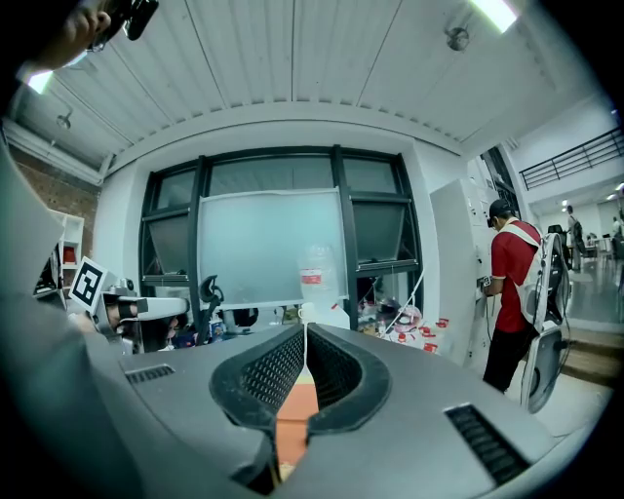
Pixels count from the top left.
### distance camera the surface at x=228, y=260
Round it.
Roughly 144 cm

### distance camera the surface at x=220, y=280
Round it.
Roughly 141 cm

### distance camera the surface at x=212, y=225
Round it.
Roughly 144 cm

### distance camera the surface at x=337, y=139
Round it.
Roughly 149 cm

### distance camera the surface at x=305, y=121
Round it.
Roughly 128 cm

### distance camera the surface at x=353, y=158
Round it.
Roughly 175 cm

